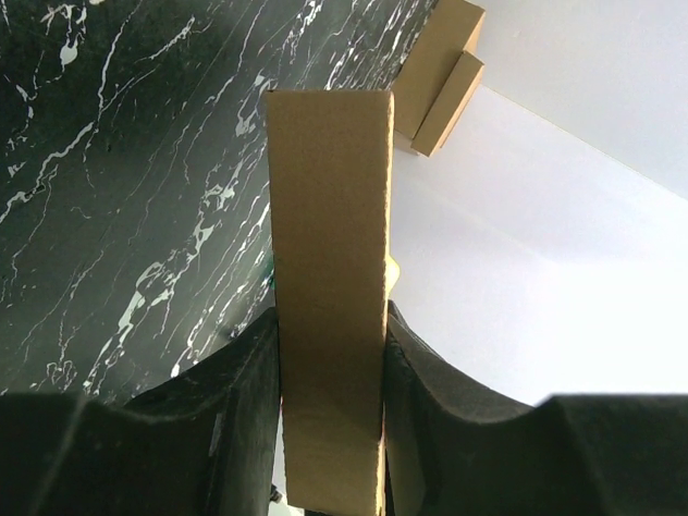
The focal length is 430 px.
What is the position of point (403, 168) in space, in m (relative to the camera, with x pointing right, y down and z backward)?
(0.116, -0.177, -0.846)

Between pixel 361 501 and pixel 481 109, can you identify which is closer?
pixel 361 501

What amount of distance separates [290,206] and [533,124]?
2.854 ft

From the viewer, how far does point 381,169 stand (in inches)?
4.19

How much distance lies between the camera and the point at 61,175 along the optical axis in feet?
0.517

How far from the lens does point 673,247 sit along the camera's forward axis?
81.7 cm

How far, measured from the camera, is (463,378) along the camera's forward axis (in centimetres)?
8.5

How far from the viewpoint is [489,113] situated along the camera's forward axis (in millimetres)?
852

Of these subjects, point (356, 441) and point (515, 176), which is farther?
point (515, 176)

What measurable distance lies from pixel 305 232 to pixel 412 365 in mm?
45

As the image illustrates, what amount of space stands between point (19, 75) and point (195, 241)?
0.174 meters

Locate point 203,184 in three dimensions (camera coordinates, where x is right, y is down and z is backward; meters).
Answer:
(-0.086, -0.045, -0.260)

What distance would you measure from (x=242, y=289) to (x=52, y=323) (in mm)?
266

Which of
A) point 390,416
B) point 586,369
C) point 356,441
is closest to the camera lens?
point 390,416

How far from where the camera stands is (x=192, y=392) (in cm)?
7.3

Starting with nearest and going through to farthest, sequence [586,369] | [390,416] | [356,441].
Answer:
[390,416]
[356,441]
[586,369]

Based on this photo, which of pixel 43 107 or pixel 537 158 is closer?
pixel 43 107

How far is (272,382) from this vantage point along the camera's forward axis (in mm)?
112

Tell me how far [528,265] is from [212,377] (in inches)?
32.91

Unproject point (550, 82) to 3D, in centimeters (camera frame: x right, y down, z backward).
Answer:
(35.8, -30.5, -74.5)

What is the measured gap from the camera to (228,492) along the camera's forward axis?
70 millimetres

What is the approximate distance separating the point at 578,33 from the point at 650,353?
0.585 m

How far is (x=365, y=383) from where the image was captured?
125mm
